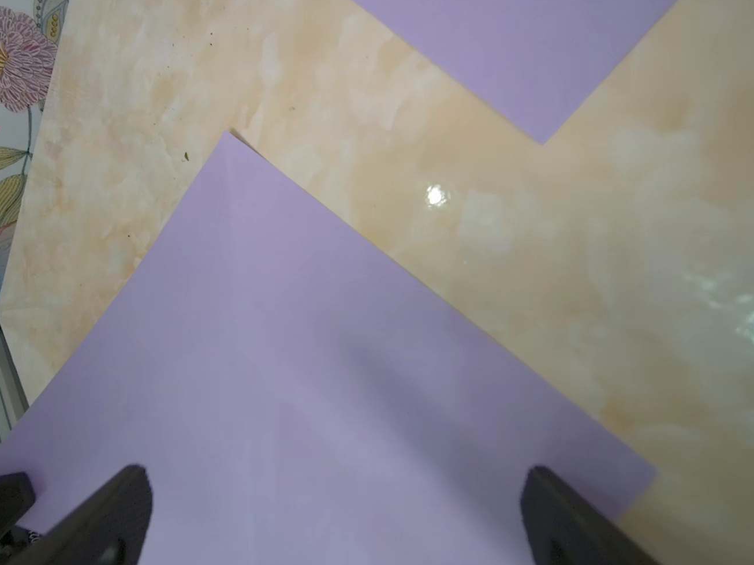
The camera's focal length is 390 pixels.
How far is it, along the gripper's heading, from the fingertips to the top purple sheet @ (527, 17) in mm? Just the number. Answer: 70
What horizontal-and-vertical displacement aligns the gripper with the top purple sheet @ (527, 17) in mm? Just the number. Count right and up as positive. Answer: 55, 100
